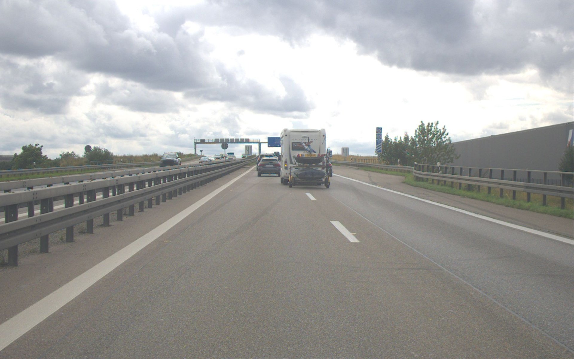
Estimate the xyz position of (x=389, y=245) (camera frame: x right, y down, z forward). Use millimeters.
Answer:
(1789, 1174, 17522)

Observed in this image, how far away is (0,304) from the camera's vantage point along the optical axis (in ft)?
34.6

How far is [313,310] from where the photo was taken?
1017 centimetres

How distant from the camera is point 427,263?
47.8 ft

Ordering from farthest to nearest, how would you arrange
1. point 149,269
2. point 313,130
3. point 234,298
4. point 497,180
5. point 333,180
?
point 313,130
point 333,180
point 497,180
point 149,269
point 234,298

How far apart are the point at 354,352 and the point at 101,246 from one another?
9.78m

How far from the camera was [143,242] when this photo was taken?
58.0 feet

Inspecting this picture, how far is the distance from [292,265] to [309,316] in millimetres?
4393

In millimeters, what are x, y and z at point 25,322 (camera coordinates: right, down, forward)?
(-2380, 1333, 9401)

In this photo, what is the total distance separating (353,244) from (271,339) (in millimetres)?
9106

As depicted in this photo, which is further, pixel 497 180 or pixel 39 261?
pixel 497 180

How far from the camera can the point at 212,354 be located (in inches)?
309

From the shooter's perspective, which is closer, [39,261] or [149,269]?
[149,269]

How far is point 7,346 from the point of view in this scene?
822 centimetres

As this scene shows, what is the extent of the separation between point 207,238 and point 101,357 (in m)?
10.7

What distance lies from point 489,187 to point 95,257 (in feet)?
94.9

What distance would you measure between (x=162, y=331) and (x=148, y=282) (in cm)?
337

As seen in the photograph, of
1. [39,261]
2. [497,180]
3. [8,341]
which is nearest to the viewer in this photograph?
[8,341]

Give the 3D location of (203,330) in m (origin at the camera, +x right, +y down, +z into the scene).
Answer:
(-0.71, 1.34, 8.98)

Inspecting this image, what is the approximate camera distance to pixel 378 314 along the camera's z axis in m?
9.91

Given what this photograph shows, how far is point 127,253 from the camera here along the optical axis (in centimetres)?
1573

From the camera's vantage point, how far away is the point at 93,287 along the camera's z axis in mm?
11823

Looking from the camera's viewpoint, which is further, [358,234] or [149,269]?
[358,234]
